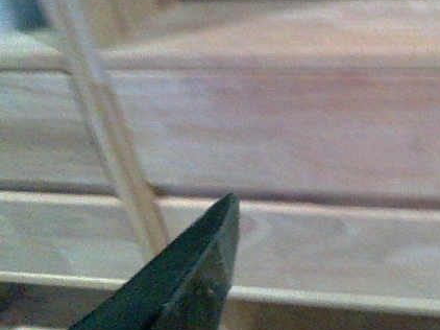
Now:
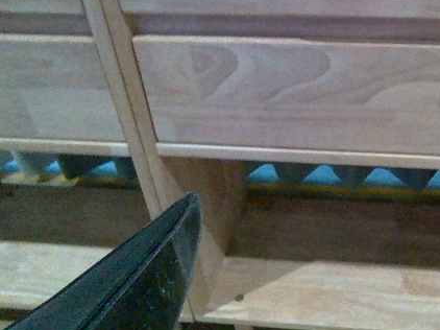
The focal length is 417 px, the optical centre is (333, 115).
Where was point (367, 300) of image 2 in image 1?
out of view
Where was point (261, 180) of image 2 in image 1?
hidden
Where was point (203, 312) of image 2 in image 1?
out of view
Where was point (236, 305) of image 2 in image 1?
out of view
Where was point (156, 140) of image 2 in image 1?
hidden
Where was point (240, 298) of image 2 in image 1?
out of view
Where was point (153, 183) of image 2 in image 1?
hidden
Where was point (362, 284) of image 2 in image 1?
out of view
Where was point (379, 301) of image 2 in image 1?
out of view
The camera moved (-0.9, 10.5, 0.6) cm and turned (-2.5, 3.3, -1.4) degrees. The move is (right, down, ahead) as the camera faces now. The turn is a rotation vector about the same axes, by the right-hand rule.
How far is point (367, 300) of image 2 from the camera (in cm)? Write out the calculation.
Same point in image 1: out of view, so can't triangulate
Depth ≈ 67.3 cm
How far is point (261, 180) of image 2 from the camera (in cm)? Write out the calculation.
Same point in image 1: hidden, so can't triangulate
Depth ≈ 89.6 cm
